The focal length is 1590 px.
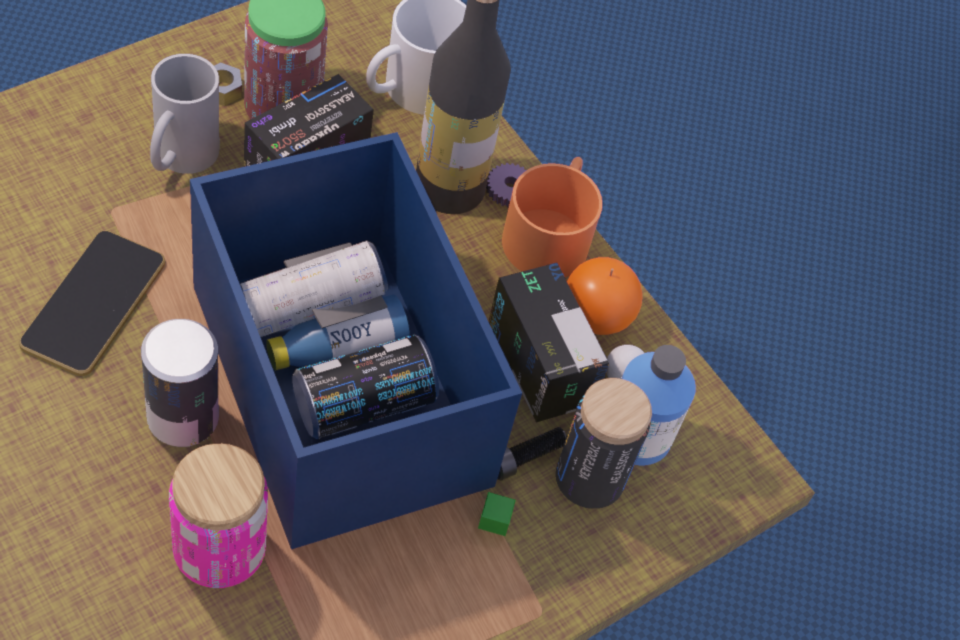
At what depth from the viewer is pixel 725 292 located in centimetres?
270.9

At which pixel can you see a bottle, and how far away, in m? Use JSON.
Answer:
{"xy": [338, 337], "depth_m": 1.496}

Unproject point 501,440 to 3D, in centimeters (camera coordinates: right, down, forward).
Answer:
(1.9, 10.7, 140.9)

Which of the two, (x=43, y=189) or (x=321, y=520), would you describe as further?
(x=43, y=189)

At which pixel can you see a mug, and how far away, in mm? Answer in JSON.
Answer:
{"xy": [552, 210], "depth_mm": 1676}

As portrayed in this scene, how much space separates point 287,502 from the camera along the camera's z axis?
54.36 inches

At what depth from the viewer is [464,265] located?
64.04 inches

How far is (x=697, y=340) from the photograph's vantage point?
2646 mm

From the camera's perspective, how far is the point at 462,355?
145.3cm

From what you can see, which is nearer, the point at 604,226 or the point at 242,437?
the point at 242,437

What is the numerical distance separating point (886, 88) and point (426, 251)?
1801 mm

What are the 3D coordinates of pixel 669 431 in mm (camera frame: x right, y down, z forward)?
(176, 103, 1475)

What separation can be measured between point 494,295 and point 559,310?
7.4 cm

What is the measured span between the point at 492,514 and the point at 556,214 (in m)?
0.376

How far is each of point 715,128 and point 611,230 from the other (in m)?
0.328

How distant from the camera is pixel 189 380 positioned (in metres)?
1.372

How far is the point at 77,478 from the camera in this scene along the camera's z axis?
143.8cm

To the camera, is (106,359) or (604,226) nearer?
(106,359)

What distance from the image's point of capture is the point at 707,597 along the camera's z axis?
2.384 m
